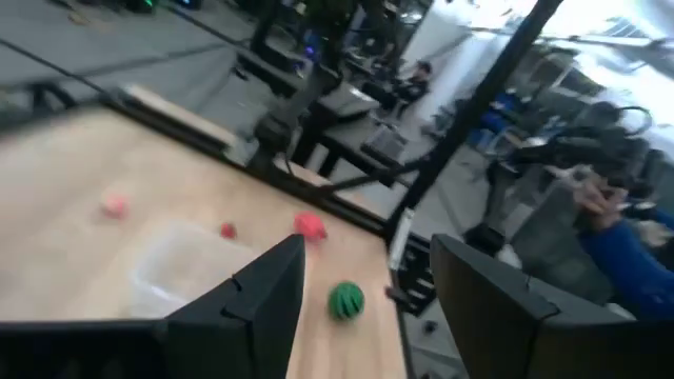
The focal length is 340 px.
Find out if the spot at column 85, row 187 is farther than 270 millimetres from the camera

Yep

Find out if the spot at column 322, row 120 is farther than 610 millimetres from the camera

Yep

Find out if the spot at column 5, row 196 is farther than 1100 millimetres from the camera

Nope

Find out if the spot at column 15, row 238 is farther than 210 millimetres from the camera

Yep

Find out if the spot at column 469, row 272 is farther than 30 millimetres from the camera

Yep

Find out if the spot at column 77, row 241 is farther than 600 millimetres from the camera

Nope

